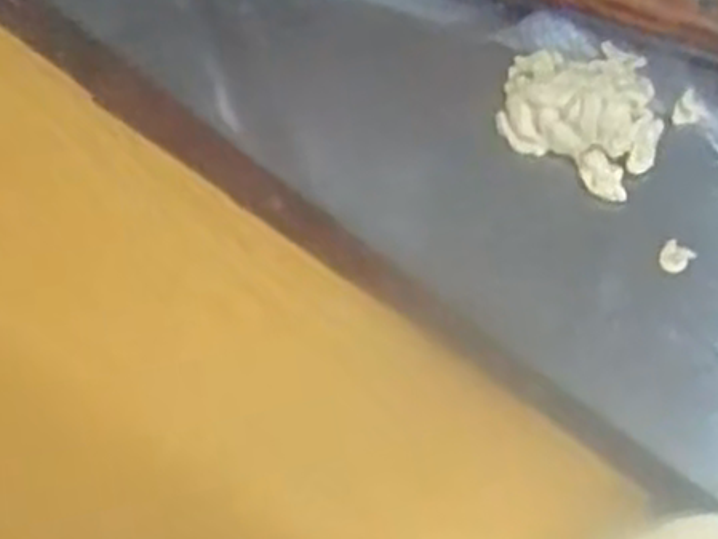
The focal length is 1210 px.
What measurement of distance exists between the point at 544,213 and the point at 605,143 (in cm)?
4.1

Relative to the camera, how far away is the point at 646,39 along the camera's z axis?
56.2 cm

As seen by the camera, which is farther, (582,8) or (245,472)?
(582,8)

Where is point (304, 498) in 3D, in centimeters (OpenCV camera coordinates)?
(-2.2, 9.3, 49.2)

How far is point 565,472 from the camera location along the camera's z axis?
483 mm

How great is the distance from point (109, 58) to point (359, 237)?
6.24 inches

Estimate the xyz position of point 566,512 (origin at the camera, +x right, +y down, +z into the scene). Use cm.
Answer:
(8.1, 9.5, 47.3)

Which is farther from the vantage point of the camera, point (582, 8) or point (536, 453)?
point (582, 8)

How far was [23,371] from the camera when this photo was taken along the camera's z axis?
519mm

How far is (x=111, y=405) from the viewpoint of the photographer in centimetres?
51.7

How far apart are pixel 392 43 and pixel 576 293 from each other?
156 mm

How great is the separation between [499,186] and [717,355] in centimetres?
12.0

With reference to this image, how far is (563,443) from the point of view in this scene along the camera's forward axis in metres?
0.489

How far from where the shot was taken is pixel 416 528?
0.480 metres

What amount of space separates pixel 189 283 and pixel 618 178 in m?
0.196

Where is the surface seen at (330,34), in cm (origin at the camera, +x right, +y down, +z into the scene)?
(-1.4, -11.5, 58.7)

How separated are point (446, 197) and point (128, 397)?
0.541ft

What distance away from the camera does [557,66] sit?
1.803 ft

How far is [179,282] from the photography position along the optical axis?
1.735 feet

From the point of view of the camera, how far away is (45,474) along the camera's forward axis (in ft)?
1.660

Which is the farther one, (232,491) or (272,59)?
(272,59)
